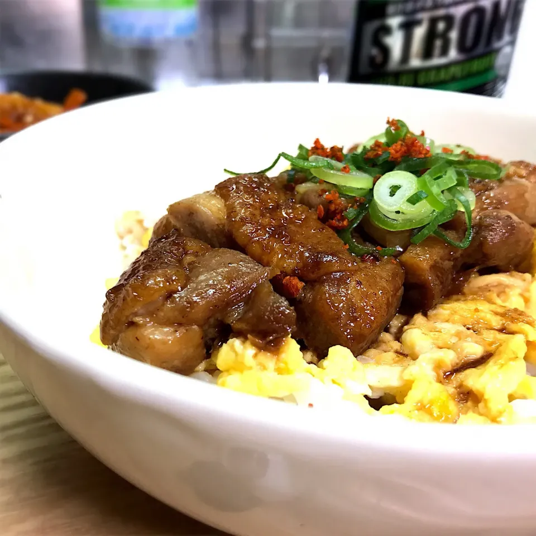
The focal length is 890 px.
> Is the camera closer to the spot at pixel x=339, y=431 than to the glazed chicken chunk located at x=191, y=303?
1: Yes
2: No
1
> distance camera the sliced green onion located at x=395, y=223
1: 45 cm
2: 23 cm
2
> What depth would a depth sensor at the camera report for the spot at pixel x=311, y=240?
1: 13 cm
2: 22 cm
3: 38 cm
2
> Estimate the real-world distance between the glazed chicken chunk located at x=191, y=303 and the sliced green onion located at x=395, y=223.
1: 28 cm
2: 13 cm
3: 6 cm
4: 60 cm
3
> Estimate the true distance between the spot at pixel x=311, y=240 and the spot at pixel x=339, y=431.
1: 7 cm
2: 2 cm
3: 4 cm
4: 1 cm
1
